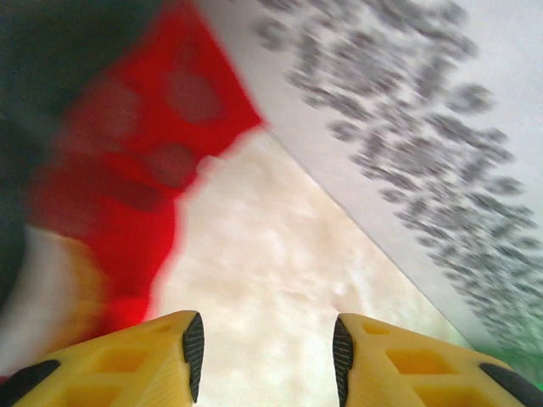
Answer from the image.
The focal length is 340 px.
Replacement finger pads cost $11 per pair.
The spot at (239, 64) vs the spot at (127, 30): is the first one farther from the camera? yes
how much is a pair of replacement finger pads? A pair of replacement finger pads costs $11.
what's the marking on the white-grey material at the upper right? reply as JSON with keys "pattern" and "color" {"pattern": "blotchy spots", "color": "grey"}
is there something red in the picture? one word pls Yes
How long would a straight line from the point at (127, 161) to the spot at (288, 362) be? Reply in plain English. The distance is about 5.9 inches.
Would the spot at (495, 226) be farther from the viewpoint than the point at (127, 161)? yes
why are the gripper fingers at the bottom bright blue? They aren't blue, they're yellow with black tips.
